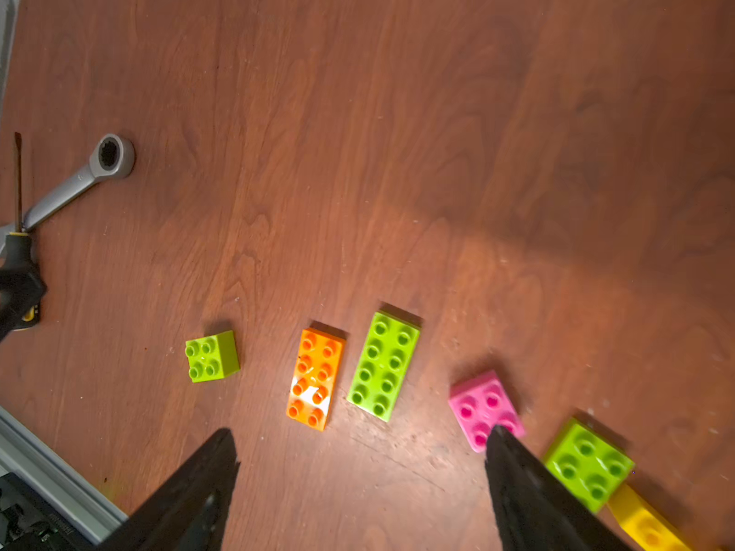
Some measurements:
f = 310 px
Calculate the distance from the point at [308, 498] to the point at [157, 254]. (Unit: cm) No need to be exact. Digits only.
23
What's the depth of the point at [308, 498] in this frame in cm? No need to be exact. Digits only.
24
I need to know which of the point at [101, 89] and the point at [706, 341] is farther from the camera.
point at [101, 89]
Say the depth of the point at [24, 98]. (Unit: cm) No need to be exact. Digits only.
32
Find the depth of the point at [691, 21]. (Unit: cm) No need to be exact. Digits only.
17
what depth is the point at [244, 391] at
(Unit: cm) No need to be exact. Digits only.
26
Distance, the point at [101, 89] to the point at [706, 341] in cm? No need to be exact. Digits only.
50
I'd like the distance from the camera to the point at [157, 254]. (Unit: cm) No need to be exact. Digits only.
28
